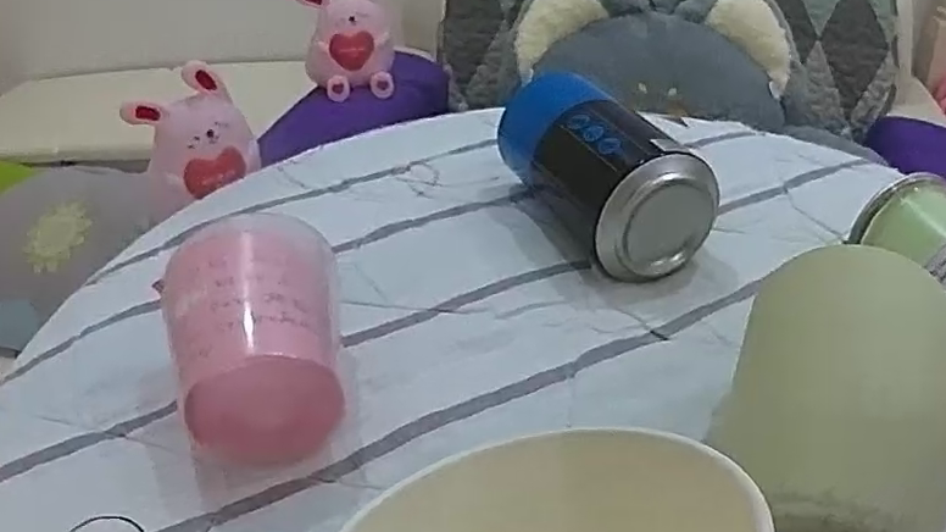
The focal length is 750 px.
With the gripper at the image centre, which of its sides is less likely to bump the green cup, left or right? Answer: left
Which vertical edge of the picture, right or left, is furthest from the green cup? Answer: left
